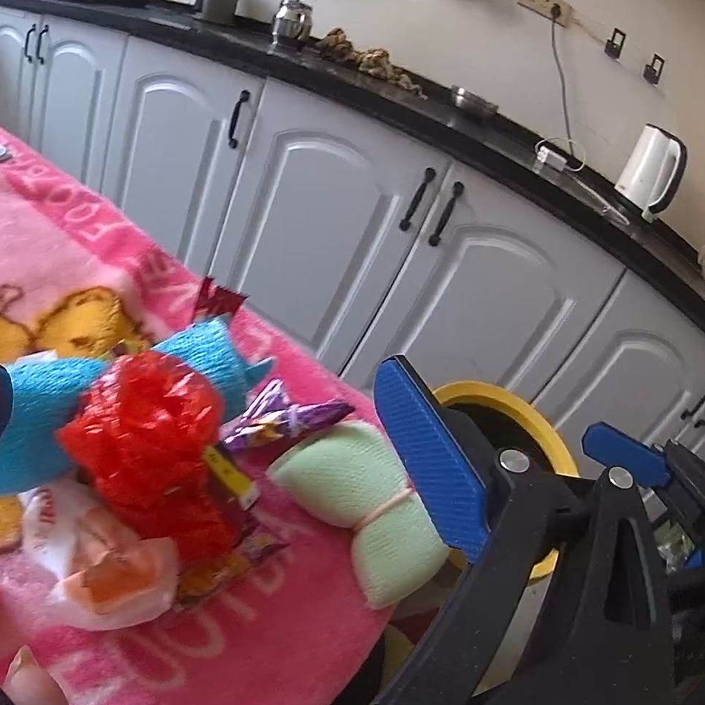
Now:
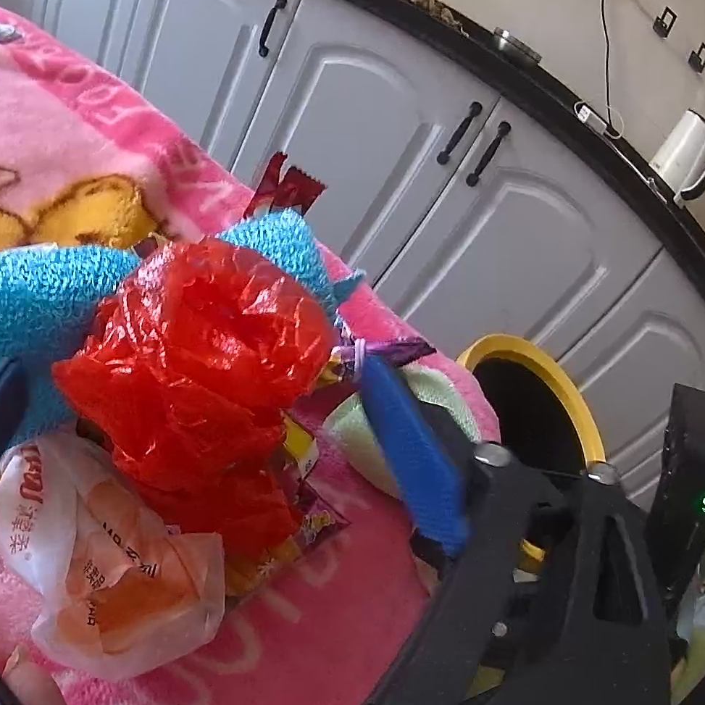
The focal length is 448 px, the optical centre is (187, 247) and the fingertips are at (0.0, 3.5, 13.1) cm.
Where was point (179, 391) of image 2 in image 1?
[126, 441]
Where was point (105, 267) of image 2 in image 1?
[86, 370]
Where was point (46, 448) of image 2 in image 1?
[56, 490]
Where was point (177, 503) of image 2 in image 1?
[139, 517]
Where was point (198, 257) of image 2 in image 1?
[139, 363]
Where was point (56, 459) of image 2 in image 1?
[63, 496]
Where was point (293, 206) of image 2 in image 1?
[221, 314]
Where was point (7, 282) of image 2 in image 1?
[24, 384]
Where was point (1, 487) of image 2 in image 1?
[25, 516]
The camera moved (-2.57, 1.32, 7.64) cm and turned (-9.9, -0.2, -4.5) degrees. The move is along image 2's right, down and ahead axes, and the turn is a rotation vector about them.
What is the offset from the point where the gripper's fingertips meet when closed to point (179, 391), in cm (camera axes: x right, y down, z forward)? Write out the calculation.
In image 1: (126, 441)
Lens distortion: too large to triangulate
Depth ≈ 9.0 cm
Right of the camera = (x − centre x) × depth / focal length = (179 − 187) × 9.0 / 448 = -0.2 cm
Down from the camera = (y − centre y) × depth / focal length = (391 − 247) × 9.0 / 448 = 2.9 cm
From the fingertips = (right, down, depth) − fingertips = (-0.2, 2.9, 9.0) − (0.0, 3.5, 13.1) = (-0.2, -0.6, -4.1) cm
Would the fingertips close on that exact spot? maybe
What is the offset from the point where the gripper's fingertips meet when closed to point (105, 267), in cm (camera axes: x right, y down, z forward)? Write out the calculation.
In image 1: (86, 370)
Lens distortion: too large to triangulate
Depth ≈ 13.0 cm
Right of the camera = (x − centre x) × depth / focal length = (105 − 187) × 13.0 / 448 = -2.4 cm
Down from the camera = (y − centre y) × depth / focal length = (267 − 247) × 13.0 / 448 = 0.6 cm
From the fingertips = (right, down, depth) − fingertips = (-2.4, 0.6, 13.0) − (0.0, 3.5, 13.1) = (-2.4, -2.9, -0.1) cm
Would the fingertips close on that exact spot? no
